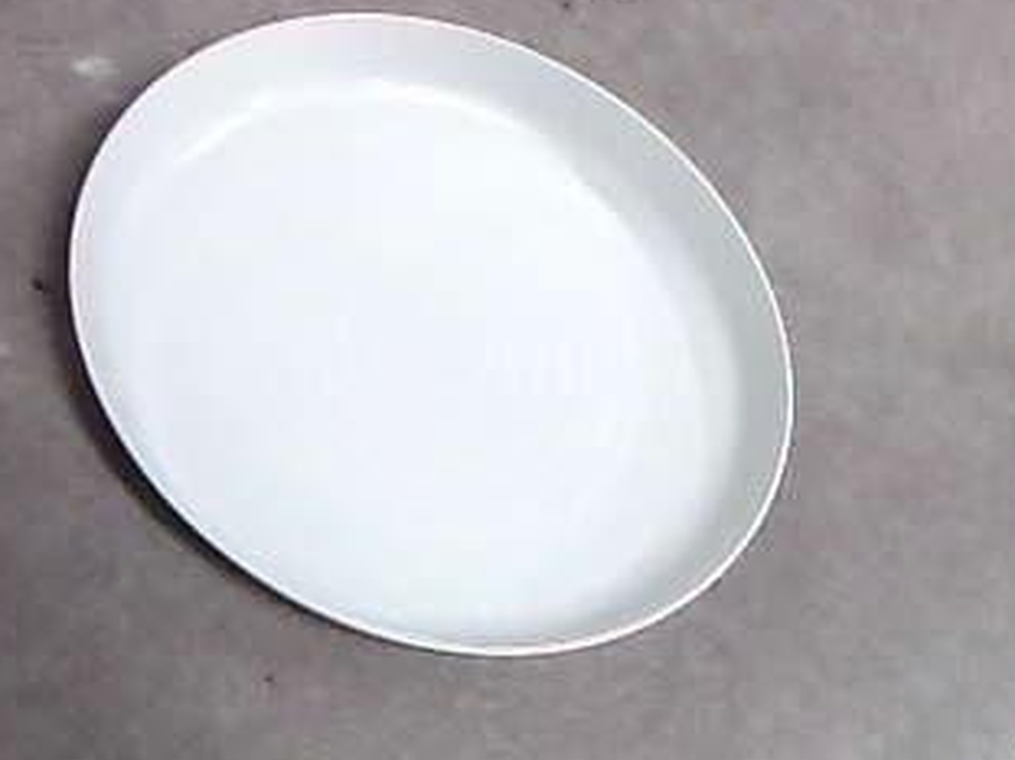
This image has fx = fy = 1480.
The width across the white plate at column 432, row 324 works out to 19 cm.
